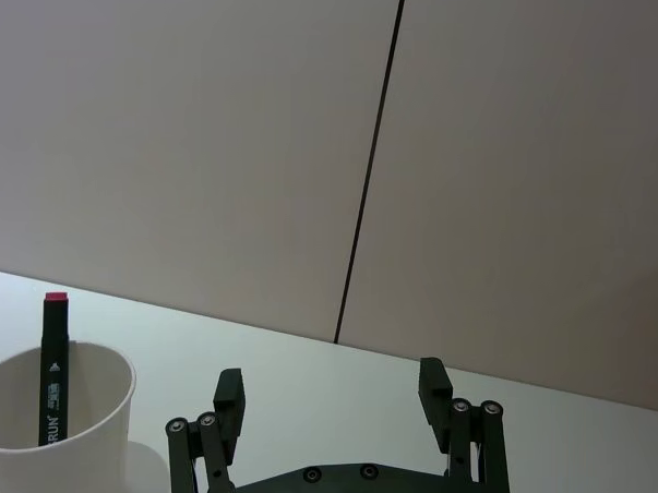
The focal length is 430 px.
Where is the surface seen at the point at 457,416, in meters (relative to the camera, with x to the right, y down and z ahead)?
(0.045, 0.059, 0.149)

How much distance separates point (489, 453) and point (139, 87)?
42.6 centimetres

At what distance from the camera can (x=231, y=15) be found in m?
0.375

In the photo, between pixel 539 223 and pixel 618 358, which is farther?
pixel 618 358

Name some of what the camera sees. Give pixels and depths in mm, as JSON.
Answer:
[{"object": "cup", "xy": [51, 447], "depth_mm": 210}]

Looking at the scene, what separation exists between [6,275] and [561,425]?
2.196 feet

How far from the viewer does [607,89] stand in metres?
0.349

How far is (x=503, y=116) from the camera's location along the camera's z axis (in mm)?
372

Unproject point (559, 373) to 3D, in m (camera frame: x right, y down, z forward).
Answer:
(0.253, 0.140, 0.471)

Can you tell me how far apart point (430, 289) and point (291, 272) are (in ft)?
0.490

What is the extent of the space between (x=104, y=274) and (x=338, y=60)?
37.0cm

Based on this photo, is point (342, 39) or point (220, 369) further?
point (220, 369)

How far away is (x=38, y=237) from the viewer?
1.670 ft

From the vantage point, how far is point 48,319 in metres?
0.264

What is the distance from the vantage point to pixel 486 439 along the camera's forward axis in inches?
5.67

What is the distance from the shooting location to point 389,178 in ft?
1.350

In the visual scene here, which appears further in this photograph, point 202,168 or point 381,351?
point 381,351

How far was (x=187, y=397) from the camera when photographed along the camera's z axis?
0.401 metres
